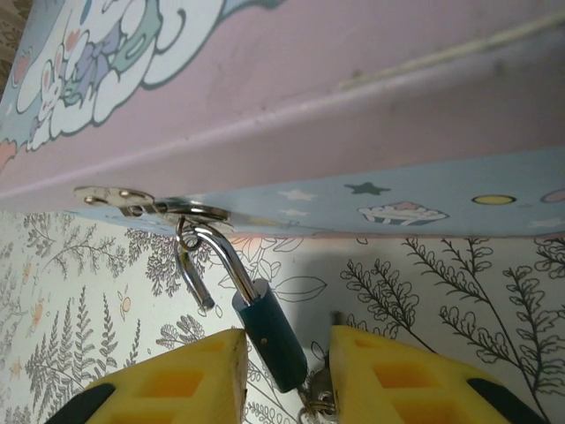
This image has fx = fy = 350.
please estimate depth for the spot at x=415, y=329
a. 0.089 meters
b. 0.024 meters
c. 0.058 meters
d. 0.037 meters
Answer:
a.
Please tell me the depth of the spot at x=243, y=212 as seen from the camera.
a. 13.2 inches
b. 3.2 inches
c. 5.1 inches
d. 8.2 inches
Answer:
b.
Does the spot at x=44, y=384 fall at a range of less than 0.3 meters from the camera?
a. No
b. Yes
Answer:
b.
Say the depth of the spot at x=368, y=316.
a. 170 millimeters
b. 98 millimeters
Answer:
b.
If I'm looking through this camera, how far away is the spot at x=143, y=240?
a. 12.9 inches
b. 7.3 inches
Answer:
b.
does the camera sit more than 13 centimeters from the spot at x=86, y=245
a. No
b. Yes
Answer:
b.
